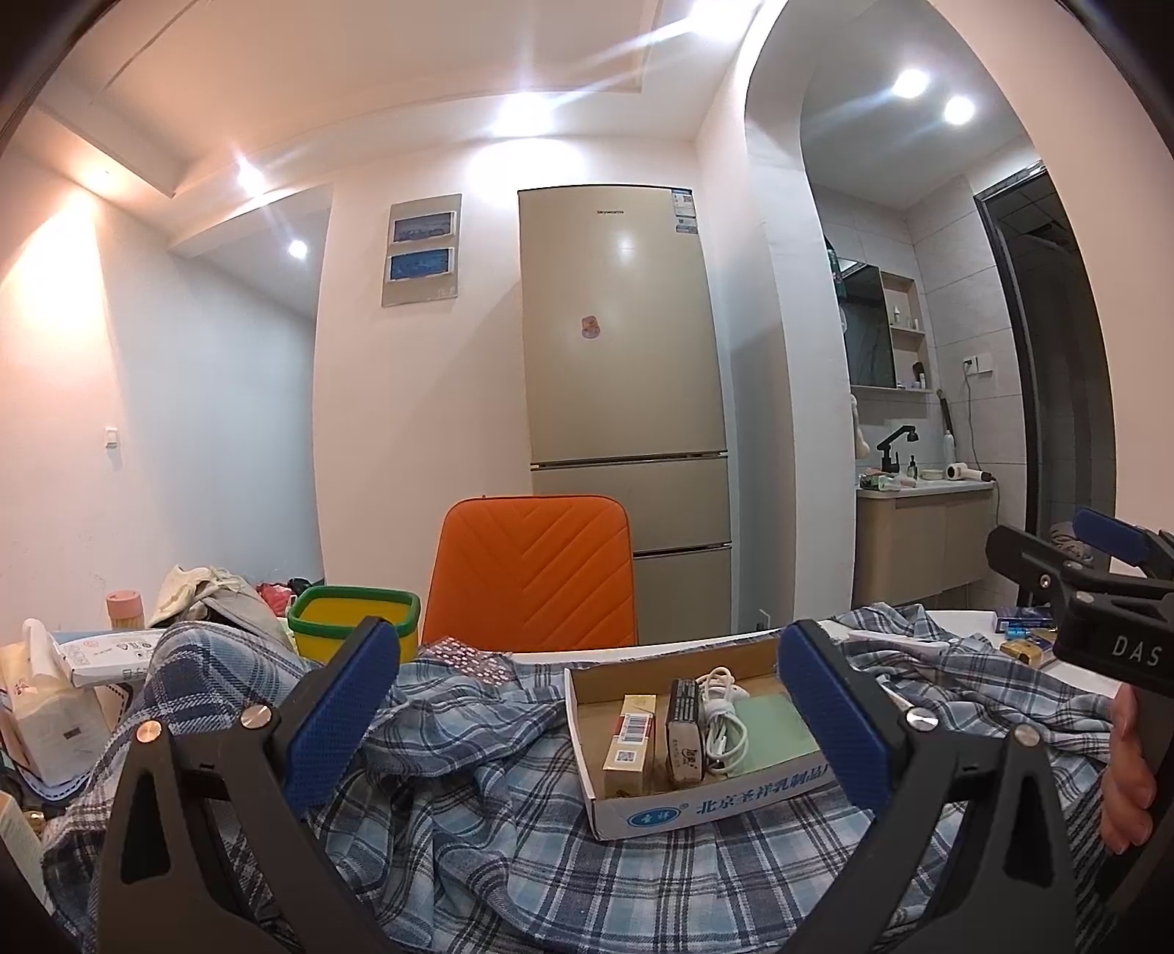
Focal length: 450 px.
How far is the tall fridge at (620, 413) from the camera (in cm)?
117.3
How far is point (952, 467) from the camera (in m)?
1.485
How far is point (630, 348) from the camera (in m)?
1.115
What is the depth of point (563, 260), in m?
1.092
